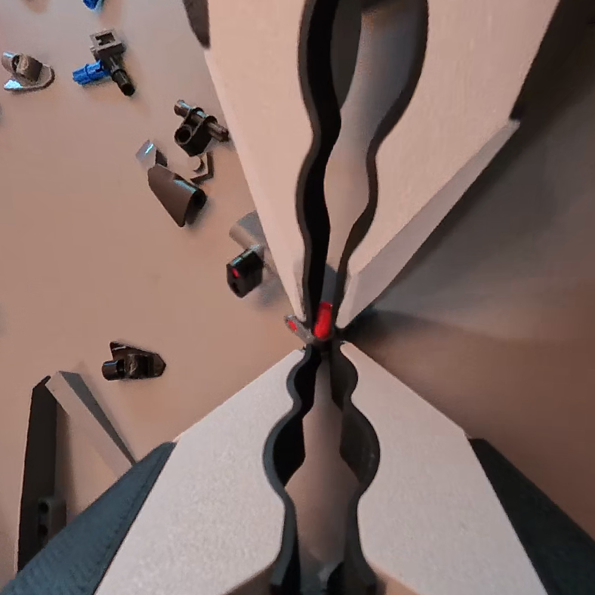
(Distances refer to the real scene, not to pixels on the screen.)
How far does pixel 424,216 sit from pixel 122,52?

15.8 cm

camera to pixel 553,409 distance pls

12.6 cm

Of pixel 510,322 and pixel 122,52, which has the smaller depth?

pixel 510,322

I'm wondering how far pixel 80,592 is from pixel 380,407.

6.4 cm

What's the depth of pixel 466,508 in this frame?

7.3 cm

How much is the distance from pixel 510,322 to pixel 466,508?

7.7 cm

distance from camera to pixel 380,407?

10.0 cm

